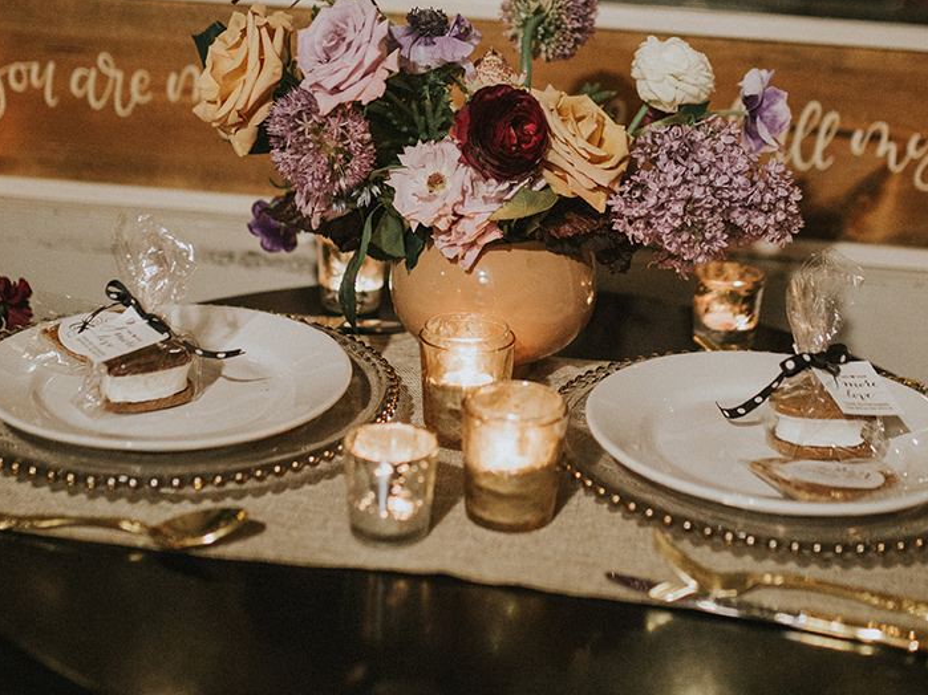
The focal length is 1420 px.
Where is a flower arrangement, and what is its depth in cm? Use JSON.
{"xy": [481, 130], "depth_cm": 98.0}
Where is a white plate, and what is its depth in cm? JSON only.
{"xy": [720, 447], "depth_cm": 99.8}
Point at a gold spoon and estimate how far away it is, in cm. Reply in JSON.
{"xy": [157, 533], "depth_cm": 87.1}
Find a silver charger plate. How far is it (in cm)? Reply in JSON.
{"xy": [148, 464], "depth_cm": 92.0}
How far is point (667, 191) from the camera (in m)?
1.01
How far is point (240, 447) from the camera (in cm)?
94.4
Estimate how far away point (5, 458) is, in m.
0.91
